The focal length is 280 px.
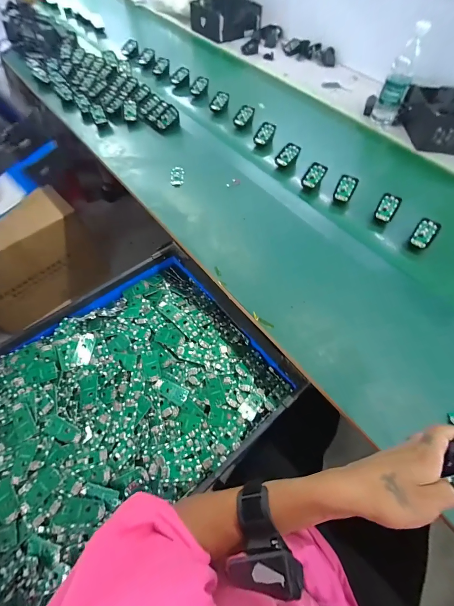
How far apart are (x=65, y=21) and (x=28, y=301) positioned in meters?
1.346

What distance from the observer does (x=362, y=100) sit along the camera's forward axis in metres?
0.895

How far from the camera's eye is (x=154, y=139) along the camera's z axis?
0.810 m

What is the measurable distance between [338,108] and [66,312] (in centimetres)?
105.1

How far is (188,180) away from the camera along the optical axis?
0.692m

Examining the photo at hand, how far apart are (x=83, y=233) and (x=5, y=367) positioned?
781 mm

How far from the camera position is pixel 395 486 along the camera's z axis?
0.253 meters

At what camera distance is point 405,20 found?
1.027 meters

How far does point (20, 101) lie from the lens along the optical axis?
1.139 metres

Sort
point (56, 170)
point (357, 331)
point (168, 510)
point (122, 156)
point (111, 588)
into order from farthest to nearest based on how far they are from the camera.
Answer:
point (56, 170) > point (122, 156) > point (357, 331) > point (168, 510) > point (111, 588)

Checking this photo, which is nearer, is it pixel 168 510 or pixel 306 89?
pixel 168 510

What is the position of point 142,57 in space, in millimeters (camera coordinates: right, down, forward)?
(-308, -902, 1017)

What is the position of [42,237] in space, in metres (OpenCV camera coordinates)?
(-0.712, -0.255, 1.094)

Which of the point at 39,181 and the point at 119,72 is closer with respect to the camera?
the point at 39,181

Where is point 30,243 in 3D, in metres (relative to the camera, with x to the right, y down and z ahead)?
(-0.746, -0.227, 1.076)

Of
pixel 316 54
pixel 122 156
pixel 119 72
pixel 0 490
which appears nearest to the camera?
pixel 0 490

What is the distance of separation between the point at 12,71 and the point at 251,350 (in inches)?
54.38

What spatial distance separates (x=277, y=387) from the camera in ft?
1.827

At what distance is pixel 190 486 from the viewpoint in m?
0.466

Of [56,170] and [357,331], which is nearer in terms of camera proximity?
[357,331]

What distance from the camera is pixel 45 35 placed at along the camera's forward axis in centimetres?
101.2

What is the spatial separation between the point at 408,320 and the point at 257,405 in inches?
13.98

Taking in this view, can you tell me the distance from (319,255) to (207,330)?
1.133 ft
